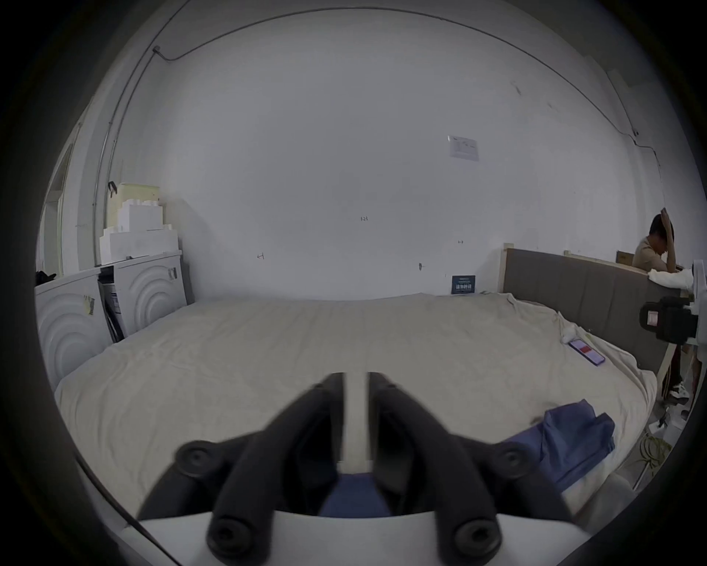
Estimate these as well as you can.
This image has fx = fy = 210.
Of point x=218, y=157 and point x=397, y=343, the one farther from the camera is point x=218, y=157.
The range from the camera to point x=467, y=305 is 96.7cm.
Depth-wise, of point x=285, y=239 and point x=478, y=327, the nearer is point x=478, y=327.
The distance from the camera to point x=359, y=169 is 110.1cm.
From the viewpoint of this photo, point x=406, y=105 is 99.1cm away.
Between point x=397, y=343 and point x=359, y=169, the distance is 97.6cm.
